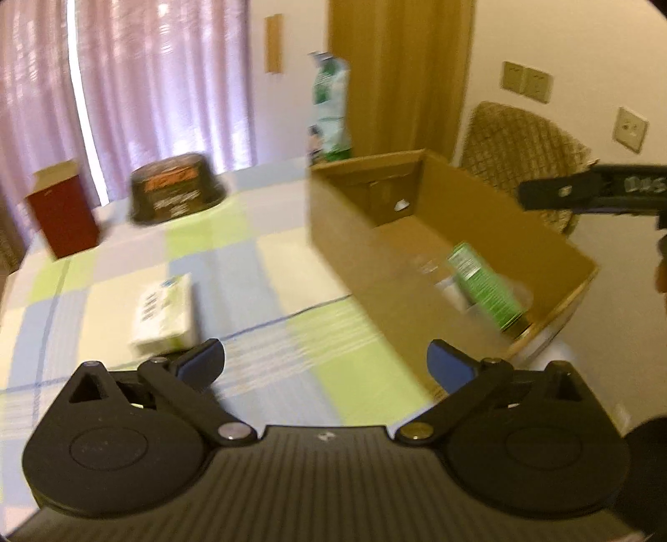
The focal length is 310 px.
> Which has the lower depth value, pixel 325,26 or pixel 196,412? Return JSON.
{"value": "pixel 196,412"}
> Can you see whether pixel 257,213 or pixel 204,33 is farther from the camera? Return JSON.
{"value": "pixel 204,33"}
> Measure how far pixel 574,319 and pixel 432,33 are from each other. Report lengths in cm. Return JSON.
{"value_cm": 92.8}
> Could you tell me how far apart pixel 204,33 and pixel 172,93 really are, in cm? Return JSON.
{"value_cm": 31.9}
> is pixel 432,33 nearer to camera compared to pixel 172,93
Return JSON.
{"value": true}
